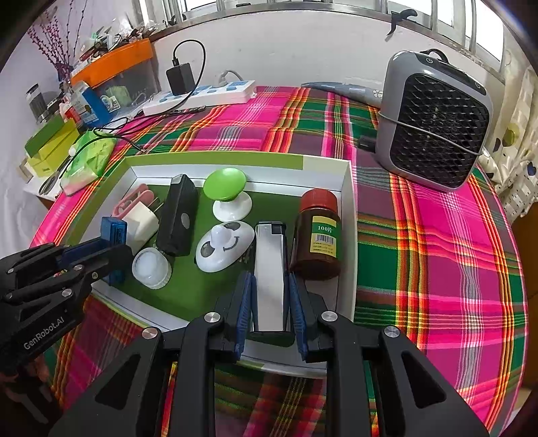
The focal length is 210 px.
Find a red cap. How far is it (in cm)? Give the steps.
Position in the image: (318, 198)
Edge pixels: (300, 200), (337, 201)
Apparent span = sqrt((337 - 300)^2 + (201 - 200)^2) = 37 px
Physical span: about 2.5 cm
Distance = focal length * physical span / apparent span = 210 * 2.5 / 37 = 14.2 cm
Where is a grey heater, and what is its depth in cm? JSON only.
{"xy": [426, 152], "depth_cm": 14.0}
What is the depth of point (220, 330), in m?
0.07
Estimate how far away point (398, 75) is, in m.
0.11
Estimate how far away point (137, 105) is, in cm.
45.5
